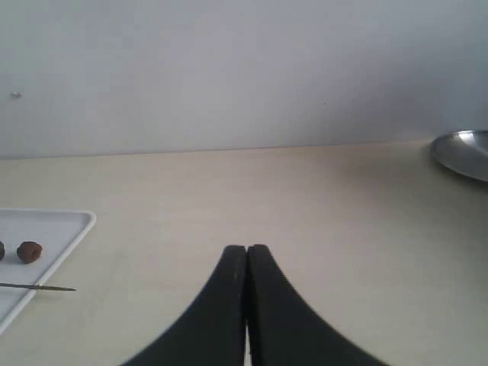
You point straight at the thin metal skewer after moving 232 mm left and 186 mm down.
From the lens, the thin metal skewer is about 405 mm away.
